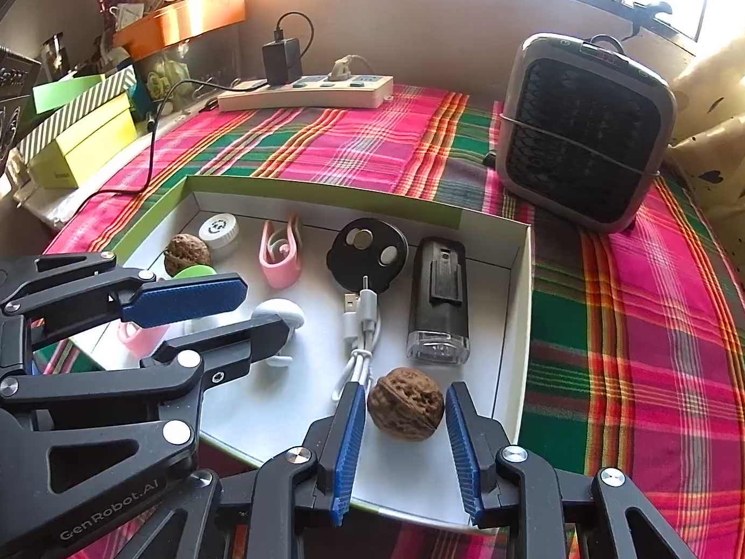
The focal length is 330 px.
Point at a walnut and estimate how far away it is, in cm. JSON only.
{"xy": [405, 403], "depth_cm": 11.5}
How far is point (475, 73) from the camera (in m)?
0.410
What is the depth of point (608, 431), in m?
0.133
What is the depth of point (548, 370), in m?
0.153
